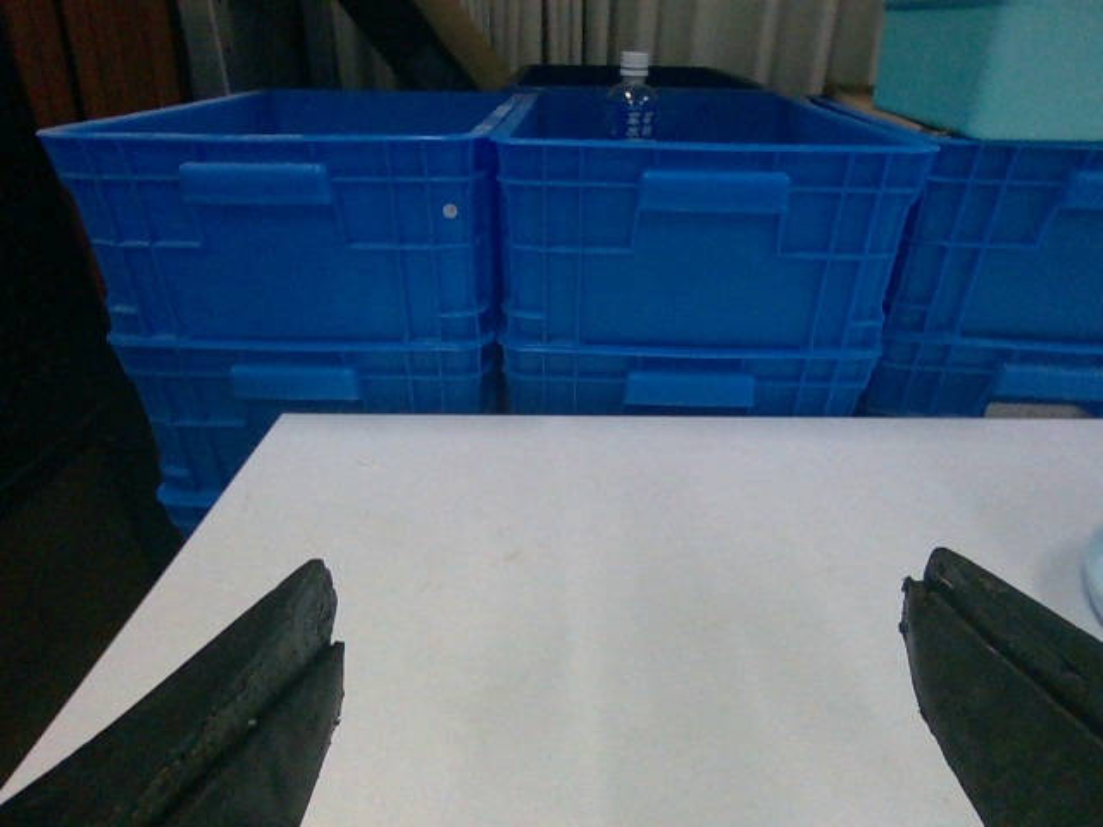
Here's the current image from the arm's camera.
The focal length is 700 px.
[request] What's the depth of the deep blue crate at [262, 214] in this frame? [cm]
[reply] About 49.9 centimeters
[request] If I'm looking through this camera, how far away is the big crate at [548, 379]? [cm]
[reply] About 58.0 centimeters
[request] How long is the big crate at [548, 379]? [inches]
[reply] About 11.8 inches
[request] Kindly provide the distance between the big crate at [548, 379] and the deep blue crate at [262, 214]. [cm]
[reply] About 24.6 centimeters
